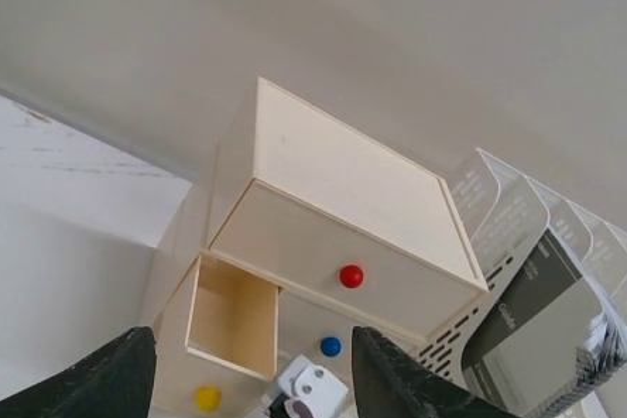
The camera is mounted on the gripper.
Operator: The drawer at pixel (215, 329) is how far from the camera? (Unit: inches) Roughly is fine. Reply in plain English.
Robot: The range from the camera to the drawer at pixel (215, 329) is 19 inches.
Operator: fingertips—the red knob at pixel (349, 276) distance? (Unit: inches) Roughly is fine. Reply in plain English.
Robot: The Euclidean distance from the gripper fingertips to the red knob at pixel (349, 276) is 12 inches.
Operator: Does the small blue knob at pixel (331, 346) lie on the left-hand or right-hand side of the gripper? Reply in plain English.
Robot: With the gripper as reference, the small blue knob at pixel (331, 346) sits to the right.
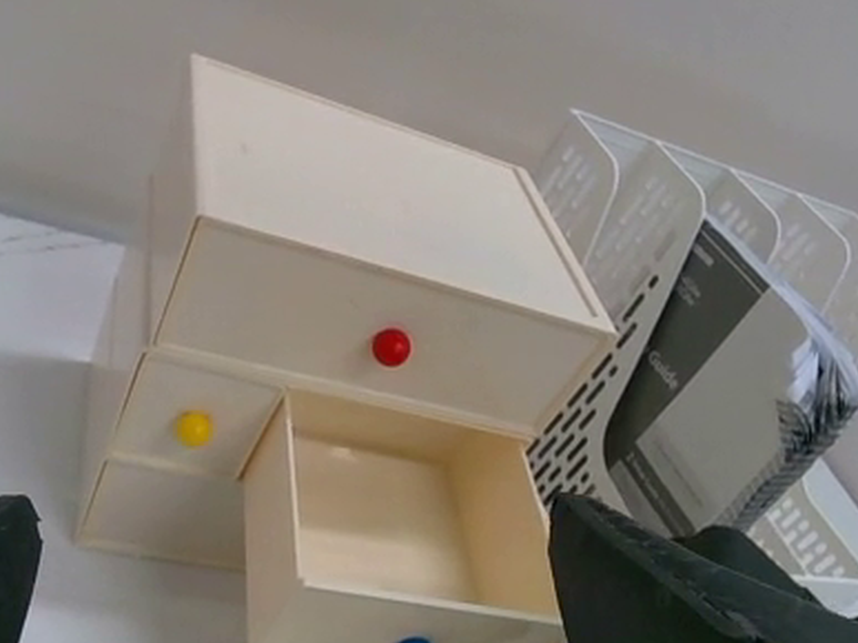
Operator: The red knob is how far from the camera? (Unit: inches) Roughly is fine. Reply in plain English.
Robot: The range from the camera to the red knob is 17 inches.
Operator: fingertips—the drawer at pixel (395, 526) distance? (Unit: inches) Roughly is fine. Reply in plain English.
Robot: The Euclidean distance from the gripper fingertips to the drawer at pixel (395, 526) is 15 inches.
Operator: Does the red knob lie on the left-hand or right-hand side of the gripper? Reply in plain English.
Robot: With the gripper as reference, the red knob sits to the right.
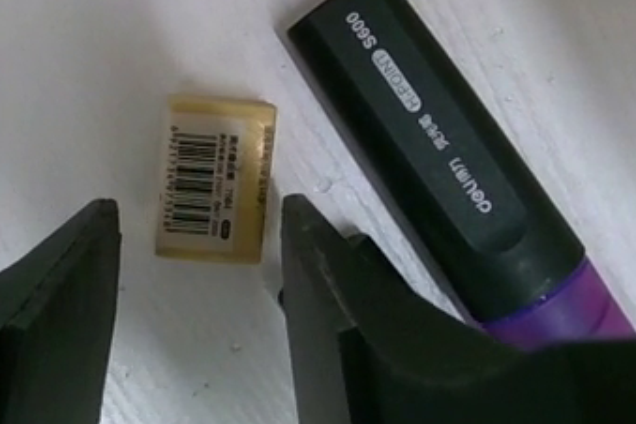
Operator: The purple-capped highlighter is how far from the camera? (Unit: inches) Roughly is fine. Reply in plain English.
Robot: The range from the camera to the purple-capped highlighter is 6 inches.
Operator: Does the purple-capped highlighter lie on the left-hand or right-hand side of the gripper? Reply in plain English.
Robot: With the gripper as reference, the purple-capped highlighter sits to the right.
